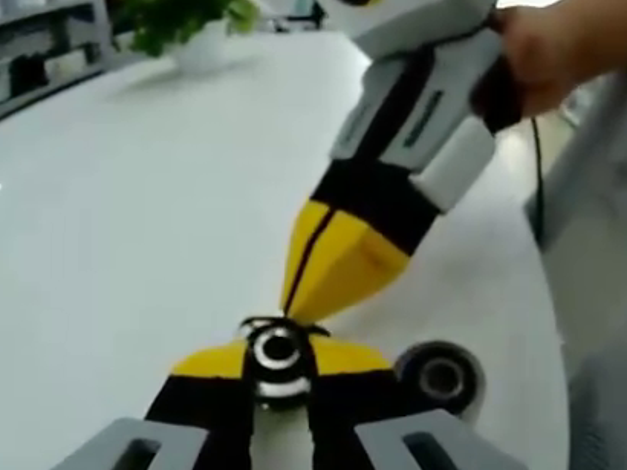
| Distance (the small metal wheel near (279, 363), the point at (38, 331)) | 0.150 m |
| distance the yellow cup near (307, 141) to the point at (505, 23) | yellow cup not found |
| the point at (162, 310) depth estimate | 0.165 m |
